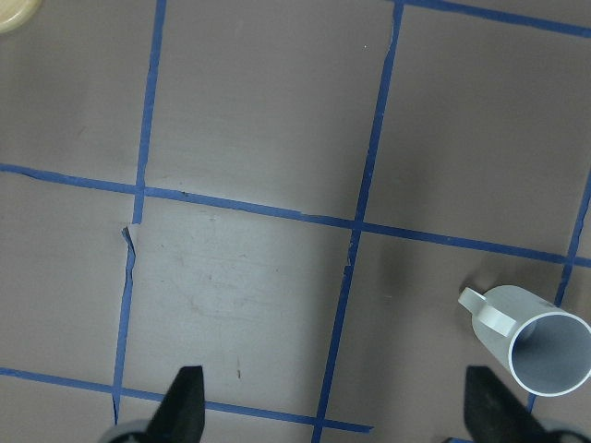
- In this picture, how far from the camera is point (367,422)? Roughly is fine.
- The camera sees point (367,422) at a depth of 50 centimetres.
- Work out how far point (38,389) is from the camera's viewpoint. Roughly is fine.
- The camera depth at point (38,389) is 50 centimetres.
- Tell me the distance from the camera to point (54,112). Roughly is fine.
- The camera depth at point (54,112) is 46 centimetres.
